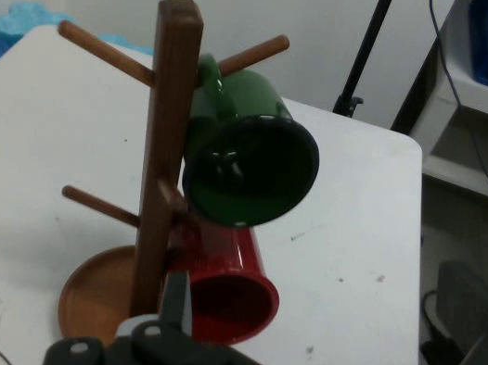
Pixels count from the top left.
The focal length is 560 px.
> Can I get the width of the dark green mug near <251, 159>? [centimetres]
8.6 centimetres
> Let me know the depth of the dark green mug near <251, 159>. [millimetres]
418 millimetres
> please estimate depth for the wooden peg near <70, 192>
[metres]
0.389 metres
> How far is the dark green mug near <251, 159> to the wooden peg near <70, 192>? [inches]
5.2 inches
